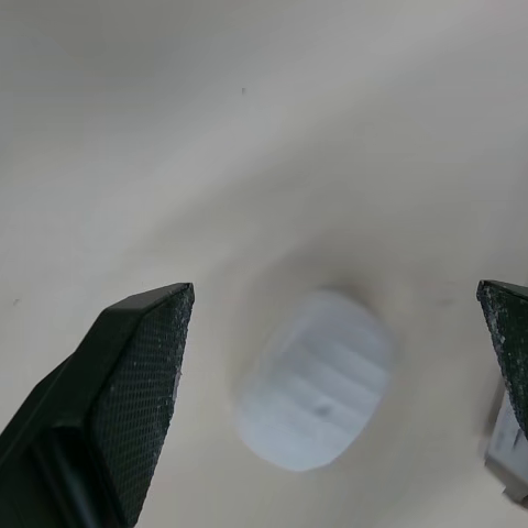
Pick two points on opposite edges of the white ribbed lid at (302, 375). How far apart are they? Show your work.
True span ≈ 4.3 cm
Endpoints: (265, 348), (368, 422)
Span in the image = √((368 − 265)² + (422 − 348)²) = 127 px
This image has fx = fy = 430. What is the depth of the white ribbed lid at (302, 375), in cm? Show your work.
Depth = focal length × true span ÷ span in the image = 430 × 4.3 ÷ 127 = 14.6 cm
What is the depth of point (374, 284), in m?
0.151
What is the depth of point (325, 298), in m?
0.148
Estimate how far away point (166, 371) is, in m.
0.084
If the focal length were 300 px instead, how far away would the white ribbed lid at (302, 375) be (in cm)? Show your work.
Depth = focal length × true span ÷ span in the image = 300 × 4.3 ÷ 127 = 10.2 cm
